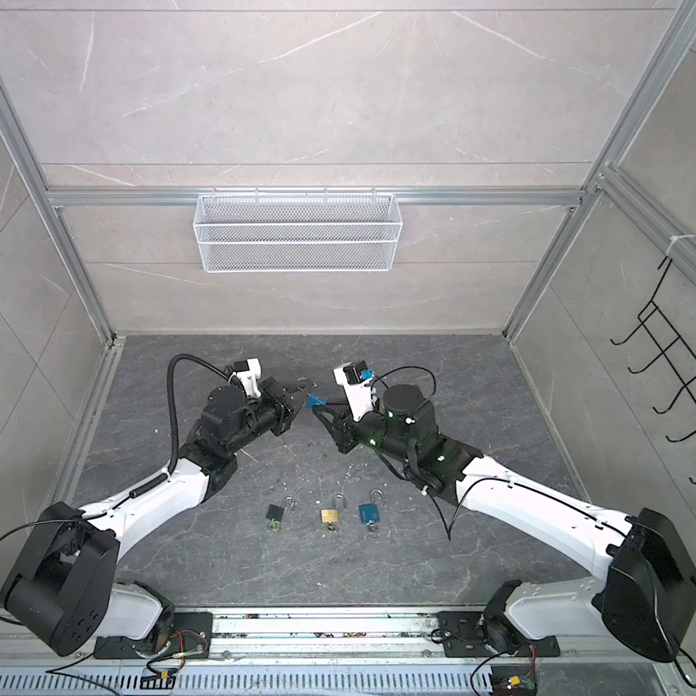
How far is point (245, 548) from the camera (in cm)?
85.0
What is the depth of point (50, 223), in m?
0.958
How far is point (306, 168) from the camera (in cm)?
89.9
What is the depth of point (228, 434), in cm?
65.0
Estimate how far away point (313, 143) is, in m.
0.862
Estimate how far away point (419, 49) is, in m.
0.740
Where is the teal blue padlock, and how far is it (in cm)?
(369, 511), 89.4 cm
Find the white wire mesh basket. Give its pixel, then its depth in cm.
(228, 240), 95.6 cm
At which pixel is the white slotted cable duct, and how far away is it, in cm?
(2, 681), 71.1 cm
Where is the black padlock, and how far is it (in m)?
(274, 513), 0.886 m
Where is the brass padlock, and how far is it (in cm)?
(331, 514), 89.2 cm
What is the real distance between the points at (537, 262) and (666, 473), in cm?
57.0
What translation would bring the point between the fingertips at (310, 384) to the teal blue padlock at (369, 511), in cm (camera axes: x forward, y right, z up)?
10.9, 12.9, -27.4
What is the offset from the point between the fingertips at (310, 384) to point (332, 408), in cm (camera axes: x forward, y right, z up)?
-6.9, 3.3, -3.8
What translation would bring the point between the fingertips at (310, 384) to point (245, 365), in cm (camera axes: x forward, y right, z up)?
-1.0, -12.1, 3.5
